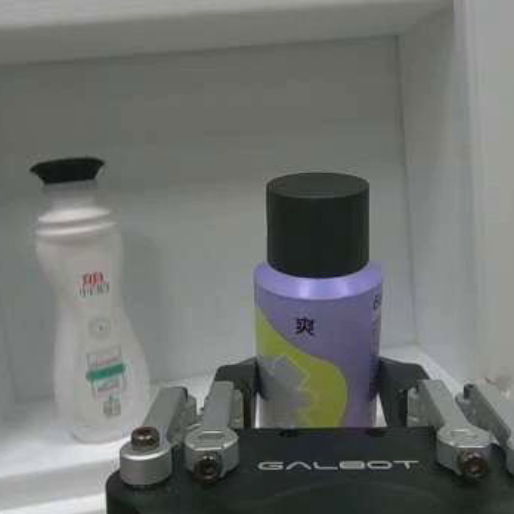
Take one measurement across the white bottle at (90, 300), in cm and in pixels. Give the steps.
Physical size ~ 14.9 cm
Opposite edges: (72, 157), (108, 441)
Apparent size = sqrt((108 - 72)**2 + (441 - 157)**2) = 286 px
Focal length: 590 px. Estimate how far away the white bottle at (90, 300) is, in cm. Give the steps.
Distance from the camera = focal length * physical size / apparent size = 590 * 14.9 / 286 = 30.7 cm
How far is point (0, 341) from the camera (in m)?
0.350
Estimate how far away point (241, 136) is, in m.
0.368
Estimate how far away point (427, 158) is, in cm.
34.0
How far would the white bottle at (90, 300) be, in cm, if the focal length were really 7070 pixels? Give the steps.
Distance from the camera = focal length * physical size / apparent size = 7070 * 14.9 / 286 = 368.3 cm
